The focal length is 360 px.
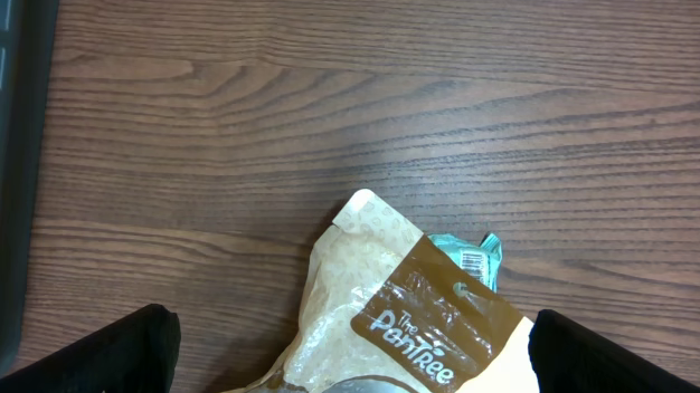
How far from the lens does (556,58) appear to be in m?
0.251

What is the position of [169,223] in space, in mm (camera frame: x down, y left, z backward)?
(20, 130, -260)

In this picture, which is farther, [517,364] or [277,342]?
[277,342]

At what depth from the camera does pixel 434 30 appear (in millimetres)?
256

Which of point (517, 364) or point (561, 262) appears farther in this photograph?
point (561, 262)

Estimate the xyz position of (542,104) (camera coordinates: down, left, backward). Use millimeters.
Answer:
(-64, -134, -251)

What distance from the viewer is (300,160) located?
0.257 metres

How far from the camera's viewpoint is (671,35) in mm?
248

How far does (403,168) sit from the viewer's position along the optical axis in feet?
0.833

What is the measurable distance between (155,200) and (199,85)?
89 millimetres

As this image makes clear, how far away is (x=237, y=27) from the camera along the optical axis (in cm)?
26.2

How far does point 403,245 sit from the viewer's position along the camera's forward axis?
19.5 centimetres

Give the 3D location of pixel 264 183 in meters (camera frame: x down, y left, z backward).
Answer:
(-0.009, 0.061, -0.258)

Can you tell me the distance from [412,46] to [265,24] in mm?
106

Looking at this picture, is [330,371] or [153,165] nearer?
[330,371]

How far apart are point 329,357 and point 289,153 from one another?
137 millimetres

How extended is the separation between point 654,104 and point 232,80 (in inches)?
11.62

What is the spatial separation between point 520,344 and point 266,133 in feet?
0.672

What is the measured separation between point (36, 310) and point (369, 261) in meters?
0.254

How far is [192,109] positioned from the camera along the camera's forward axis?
261 mm

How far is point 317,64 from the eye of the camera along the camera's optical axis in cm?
25.8
